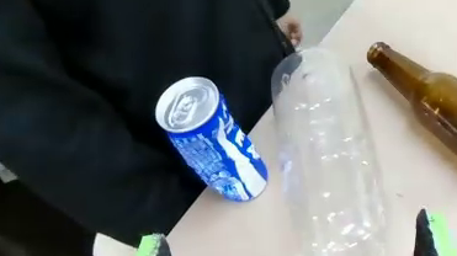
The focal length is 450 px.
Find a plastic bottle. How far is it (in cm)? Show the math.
Pixel: (333, 187)
Endpoints: (285, 193), (379, 172)
Span in pixels = sqrt((379 - 285)^2 + (193 - 172)^2) = 96 px
Real span: about 7.6 cm
Depth = focal length * real span / span in pixels = 450 * 7.6 / 96 = 35.6 cm
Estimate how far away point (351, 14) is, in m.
0.53
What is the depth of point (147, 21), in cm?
37.7
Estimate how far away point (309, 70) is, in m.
0.40
